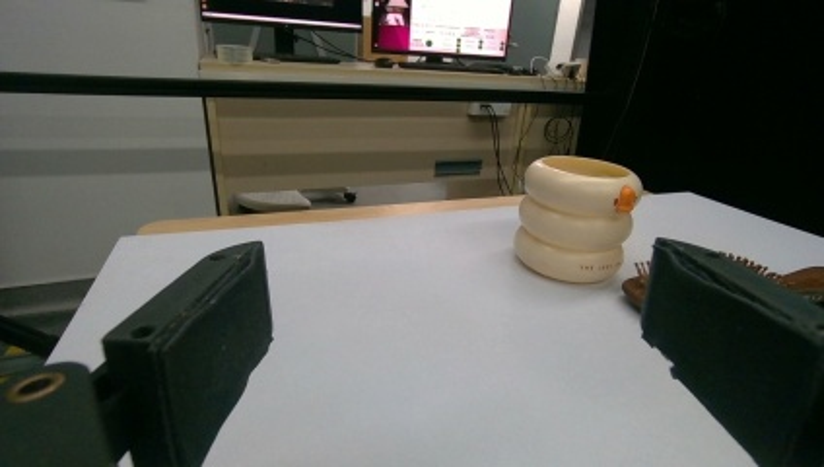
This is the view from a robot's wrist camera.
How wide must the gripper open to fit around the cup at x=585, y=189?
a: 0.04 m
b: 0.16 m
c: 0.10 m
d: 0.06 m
c: 0.10 m
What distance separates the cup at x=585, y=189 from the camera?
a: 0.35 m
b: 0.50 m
a: 0.35 m
